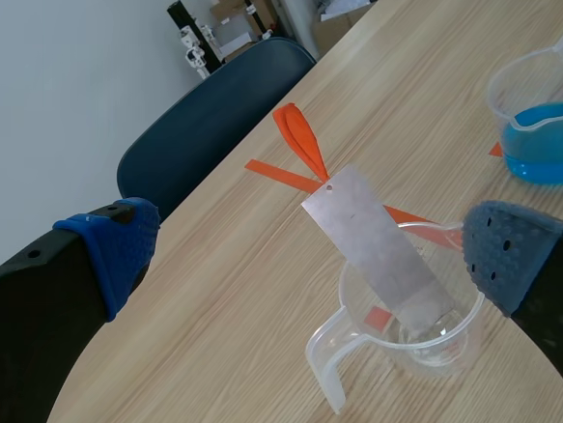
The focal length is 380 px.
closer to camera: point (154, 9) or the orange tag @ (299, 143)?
the orange tag @ (299, 143)
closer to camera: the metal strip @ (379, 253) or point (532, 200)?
the metal strip @ (379, 253)
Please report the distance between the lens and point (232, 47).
about 225.6 centimeters
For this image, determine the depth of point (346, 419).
about 29.2 centimeters
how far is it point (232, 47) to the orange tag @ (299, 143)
about 222.2 centimeters
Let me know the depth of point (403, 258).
about 28.4 centimeters
